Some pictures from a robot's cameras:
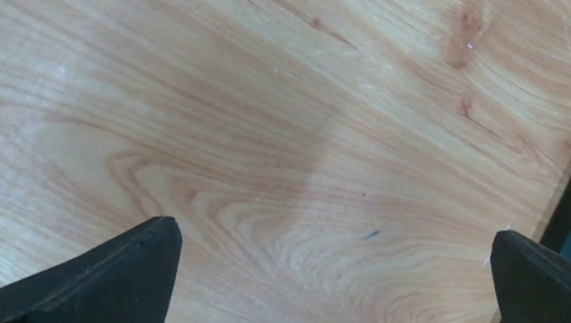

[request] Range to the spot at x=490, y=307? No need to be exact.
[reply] I'd say 25 cm.
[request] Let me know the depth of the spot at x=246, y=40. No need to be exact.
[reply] Its depth is about 21 cm.
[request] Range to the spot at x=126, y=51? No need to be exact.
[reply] 20 cm, roughly.
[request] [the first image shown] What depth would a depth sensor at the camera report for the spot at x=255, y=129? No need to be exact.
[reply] I'd estimate 21 cm.
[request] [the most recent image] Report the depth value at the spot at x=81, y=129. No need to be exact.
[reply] I'd estimate 20 cm.
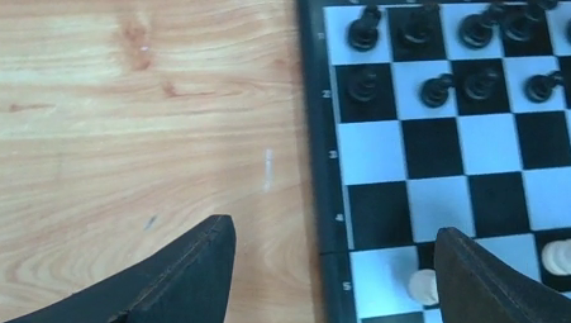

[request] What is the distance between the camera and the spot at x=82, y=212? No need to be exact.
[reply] I'd say 28 cm.
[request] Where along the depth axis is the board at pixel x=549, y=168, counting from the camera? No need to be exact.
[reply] 28 cm.
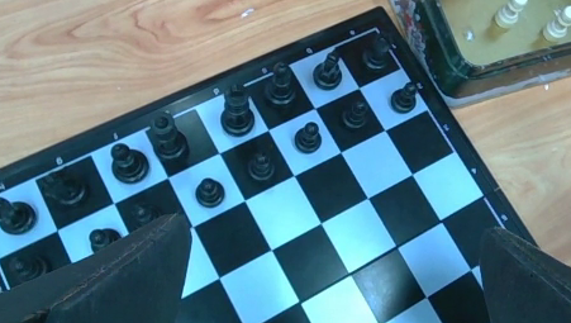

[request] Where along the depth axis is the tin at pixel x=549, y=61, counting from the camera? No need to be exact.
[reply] Maybe 32 cm.
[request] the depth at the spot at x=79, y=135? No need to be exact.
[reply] 32 cm from the camera.
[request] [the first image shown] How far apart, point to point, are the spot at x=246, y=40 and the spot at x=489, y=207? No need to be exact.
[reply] They're about 13 cm apart.
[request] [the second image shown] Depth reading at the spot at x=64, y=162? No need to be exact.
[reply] Close to 28 cm.
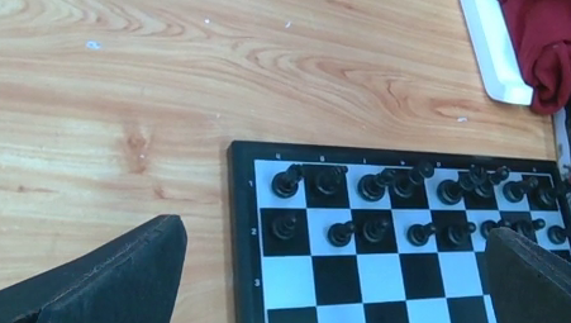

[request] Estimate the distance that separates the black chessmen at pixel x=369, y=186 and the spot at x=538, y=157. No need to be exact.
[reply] Close to 19 cm.
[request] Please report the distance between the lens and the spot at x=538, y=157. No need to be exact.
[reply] The spot at x=538, y=157 sits about 46 cm away.
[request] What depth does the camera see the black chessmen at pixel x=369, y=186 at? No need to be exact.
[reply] Its depth is about 37 cm.
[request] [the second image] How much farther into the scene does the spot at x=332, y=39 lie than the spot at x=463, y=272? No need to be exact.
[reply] Roughly 17 cm farther from the camera.
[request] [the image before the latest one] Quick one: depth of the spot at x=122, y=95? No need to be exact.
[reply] I'd estimate 34 cm.
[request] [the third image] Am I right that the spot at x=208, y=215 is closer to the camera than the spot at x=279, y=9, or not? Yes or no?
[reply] yes
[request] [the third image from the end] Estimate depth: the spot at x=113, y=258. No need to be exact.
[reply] The camera is 27 cm from the spot at x=113, y=258.
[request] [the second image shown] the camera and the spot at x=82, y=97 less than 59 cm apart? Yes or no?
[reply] yes
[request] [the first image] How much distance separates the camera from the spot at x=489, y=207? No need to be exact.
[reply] 24 cm.
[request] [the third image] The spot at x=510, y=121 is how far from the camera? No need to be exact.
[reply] It's roughly 35 cm from the lens.
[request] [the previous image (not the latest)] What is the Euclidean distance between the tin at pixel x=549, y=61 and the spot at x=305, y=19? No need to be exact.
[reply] Somewhere around 16 cm.
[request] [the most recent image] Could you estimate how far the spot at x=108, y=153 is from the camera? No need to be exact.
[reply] I'd estimate 35 cm.
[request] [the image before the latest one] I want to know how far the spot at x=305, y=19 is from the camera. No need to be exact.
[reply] Looks like 37 cm.
